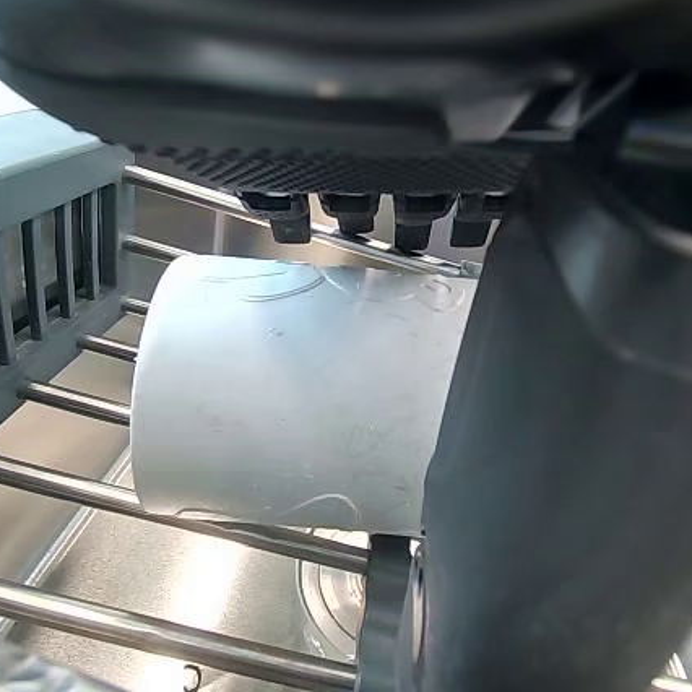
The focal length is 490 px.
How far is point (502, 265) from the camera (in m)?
0.059
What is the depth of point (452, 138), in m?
0.052
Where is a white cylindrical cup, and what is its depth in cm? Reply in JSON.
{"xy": [289, 402], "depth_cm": 10.5}
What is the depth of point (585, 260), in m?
0.049
